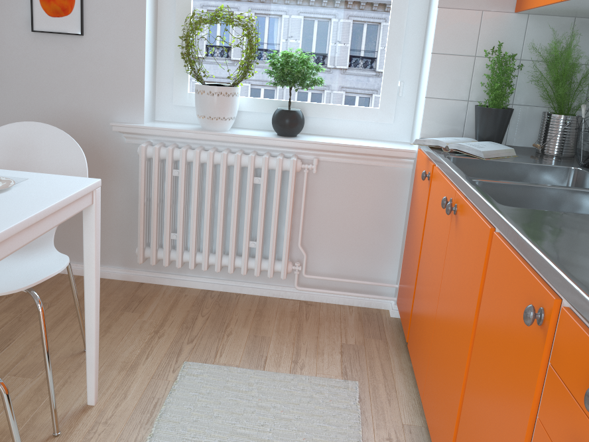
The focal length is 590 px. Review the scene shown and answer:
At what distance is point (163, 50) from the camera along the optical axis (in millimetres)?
2854

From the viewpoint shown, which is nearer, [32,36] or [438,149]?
[438,149]

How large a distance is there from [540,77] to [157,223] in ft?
6.02

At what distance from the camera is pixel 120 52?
8.83 feet

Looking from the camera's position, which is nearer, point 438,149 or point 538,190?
point 538,190

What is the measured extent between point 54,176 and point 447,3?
1.73 meters

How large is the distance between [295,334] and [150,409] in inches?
31.6

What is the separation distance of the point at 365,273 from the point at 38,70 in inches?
73.0

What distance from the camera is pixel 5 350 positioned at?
7.31 ft

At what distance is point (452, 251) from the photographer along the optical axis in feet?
5.91

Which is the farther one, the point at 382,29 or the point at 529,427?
the point at 382,29

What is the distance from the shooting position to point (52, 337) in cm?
236

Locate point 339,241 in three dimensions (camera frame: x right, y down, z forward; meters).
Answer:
(0.22, 0.10, 2.87)

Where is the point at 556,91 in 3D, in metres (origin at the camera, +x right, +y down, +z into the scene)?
(1.00, -0.50, 2.28)

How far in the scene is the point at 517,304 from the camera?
3.92ft

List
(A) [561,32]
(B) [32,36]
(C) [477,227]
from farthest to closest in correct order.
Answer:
(B) [32,36] → (A) [561,32] → (C) [477,227]

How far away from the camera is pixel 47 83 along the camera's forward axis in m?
2.75

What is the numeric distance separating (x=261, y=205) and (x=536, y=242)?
1.67 m

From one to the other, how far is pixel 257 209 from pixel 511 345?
5.84 ft

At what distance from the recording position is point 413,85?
283 cm

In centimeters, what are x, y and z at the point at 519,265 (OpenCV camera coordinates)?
(45, 9, 121)

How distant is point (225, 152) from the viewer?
105 inches

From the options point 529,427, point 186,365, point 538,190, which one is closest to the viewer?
point 529,427
